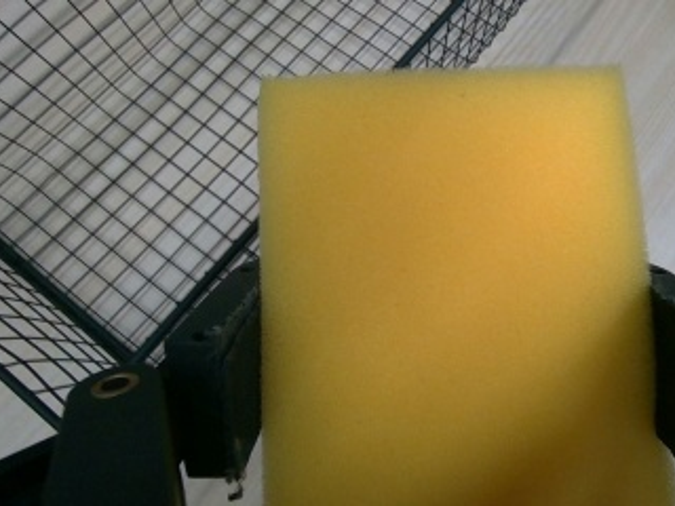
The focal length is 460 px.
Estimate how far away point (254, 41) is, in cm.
25.3
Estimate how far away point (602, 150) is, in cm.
7.8
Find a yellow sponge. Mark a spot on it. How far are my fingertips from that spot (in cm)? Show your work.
Where the fingertips would meet: at (444, 283), depth ≈ 11.4 cm
Yellow sponge: at (448, 285), depth ≈ 7.5 cm
Forward = object depth - fingertip depth = 7.5 - 11.4 = -3.9 cm
Right of the fingertips ≈ -0.3 cm
Down from the fingertips ≈ -0.2 cm
Straight-line distance = √(forward² + right² + down²) = √((-3.9)² + (-0.3)² + (-0.2)²) = 3.9 cm
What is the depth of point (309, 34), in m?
0.255
